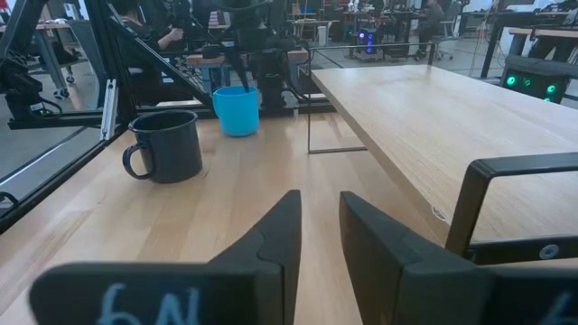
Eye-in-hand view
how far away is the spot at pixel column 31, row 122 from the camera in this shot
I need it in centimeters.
Close to 74.3 centimeters.
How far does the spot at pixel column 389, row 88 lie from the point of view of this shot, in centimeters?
Somewhere near 35.3 centimeters.
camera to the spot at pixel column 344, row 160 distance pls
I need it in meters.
Roughly 0.516 meters.
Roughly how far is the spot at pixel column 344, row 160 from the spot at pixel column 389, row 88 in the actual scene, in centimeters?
Around 18.5 centimeters, point to point.
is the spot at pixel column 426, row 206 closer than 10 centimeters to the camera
no
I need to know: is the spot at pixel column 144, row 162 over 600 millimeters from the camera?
no
